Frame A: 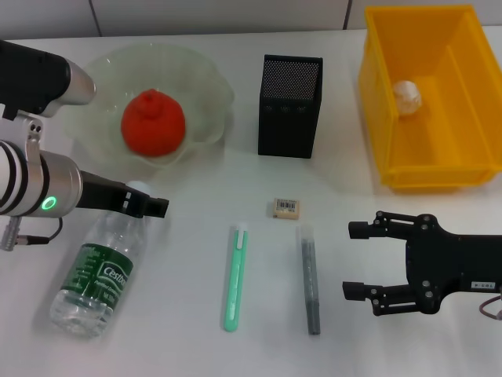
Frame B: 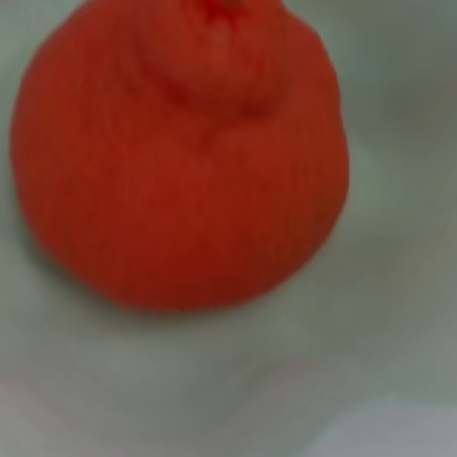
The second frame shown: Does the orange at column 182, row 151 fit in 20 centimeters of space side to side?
Yes
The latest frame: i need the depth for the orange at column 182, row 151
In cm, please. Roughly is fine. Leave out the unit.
21
